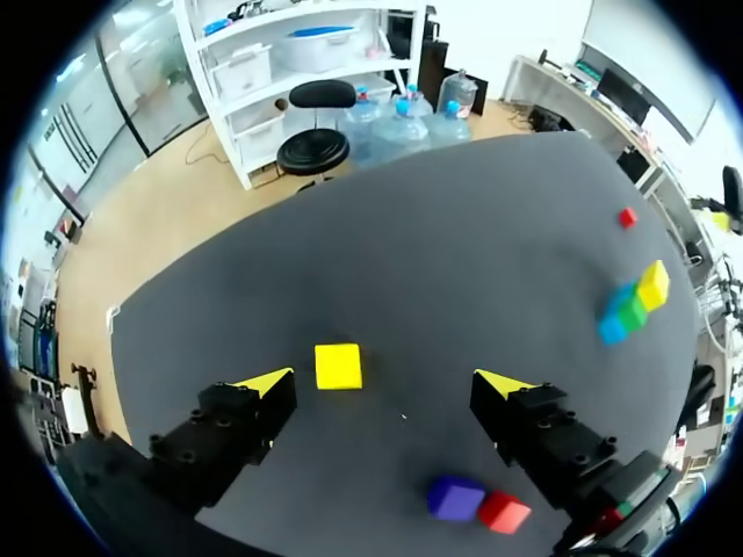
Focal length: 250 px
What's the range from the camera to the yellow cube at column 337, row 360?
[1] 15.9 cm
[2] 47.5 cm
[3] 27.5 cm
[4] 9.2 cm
1
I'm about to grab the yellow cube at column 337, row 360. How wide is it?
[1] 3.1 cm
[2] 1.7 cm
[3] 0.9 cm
1
